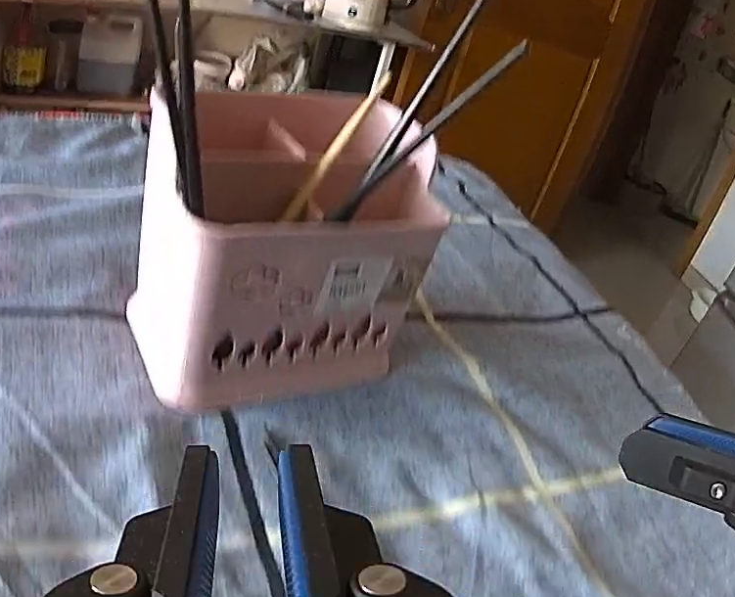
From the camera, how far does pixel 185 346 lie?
284 mm

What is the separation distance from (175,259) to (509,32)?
153.6 centimetres

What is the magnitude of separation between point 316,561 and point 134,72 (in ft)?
5.154

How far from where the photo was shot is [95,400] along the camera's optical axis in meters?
0.278

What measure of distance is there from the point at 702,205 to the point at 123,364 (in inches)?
166.45

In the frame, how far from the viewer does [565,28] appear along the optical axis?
5.215ft

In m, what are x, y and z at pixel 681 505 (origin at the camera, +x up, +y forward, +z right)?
(-0.137, 0.358, 0.223)

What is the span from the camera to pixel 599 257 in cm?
261.0

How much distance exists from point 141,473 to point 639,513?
0.299 m

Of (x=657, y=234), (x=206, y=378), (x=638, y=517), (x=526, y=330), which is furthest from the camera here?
(x=657, y=234)

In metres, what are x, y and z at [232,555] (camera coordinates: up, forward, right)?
(-0.112, 0.240, -0.055)

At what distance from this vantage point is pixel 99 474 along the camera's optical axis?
9.69 inches

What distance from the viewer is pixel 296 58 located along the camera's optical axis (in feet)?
5.191

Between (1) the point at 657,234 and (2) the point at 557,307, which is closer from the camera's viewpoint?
(2) the point at 557,307

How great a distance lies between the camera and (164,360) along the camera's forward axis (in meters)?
0.300

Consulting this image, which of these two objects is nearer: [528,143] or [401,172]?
[401,172]

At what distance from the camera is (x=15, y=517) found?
0.695ft

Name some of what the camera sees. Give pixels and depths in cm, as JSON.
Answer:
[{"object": "pink utensil holder", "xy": [282, 297], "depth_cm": 28.8}]
